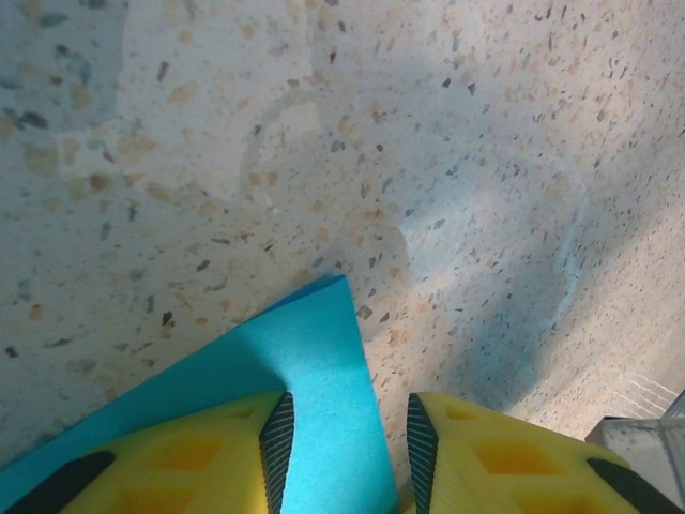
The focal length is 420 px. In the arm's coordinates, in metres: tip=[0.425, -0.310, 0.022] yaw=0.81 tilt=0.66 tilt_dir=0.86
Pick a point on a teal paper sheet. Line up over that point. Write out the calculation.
Teal paper sheet: at (301, 347)
Spot straight below the gripper: (328, 390)
Gap right in the image ≈ -0.007 m
Gap up in the image ≈ 0.016 m
Image right, in the arm's axes = (cos(yaw), sin(yaw)) = (cos(0.81), sin(0.81)) = (0.689, 0.724)
Image up, in the arm's axes = (-sin(yaw), cos(yaw)) = (-0.724, 0.689)
Move = gap right × image right + gap up × image up = -0.007 × (0.689, 0.724) + 0.016 × (-0.724, 0.689) = (-0.016, 0.006) m
Target = tip + move = (0.425, -0.310) + (-0.016, 0.006) = (0.409, -0.304) m
Length of the move = √((-0.016)² + 0.006²) = 0.017 m
Already lined up (within 0.02 m)? 0.017 < 0.02, so yes
